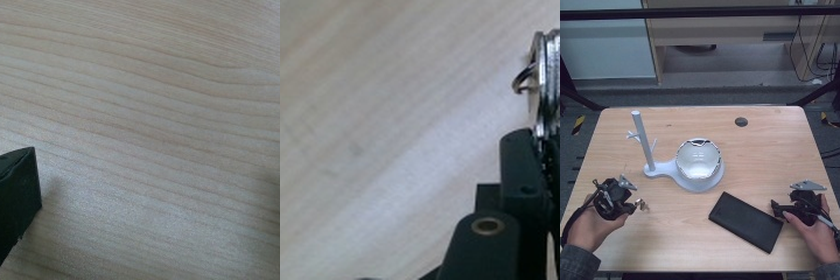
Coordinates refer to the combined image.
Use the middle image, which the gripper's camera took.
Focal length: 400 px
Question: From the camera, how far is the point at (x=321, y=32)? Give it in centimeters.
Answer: 20.7 cm

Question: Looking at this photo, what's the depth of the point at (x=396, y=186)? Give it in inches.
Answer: 7.4 in

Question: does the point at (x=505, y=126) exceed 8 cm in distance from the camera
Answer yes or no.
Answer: Yes

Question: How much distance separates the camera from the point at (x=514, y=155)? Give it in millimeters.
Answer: 98 mm

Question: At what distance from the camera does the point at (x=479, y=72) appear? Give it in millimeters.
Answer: 184 mm

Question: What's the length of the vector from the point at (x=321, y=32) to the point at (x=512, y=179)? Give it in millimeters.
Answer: 152 mm

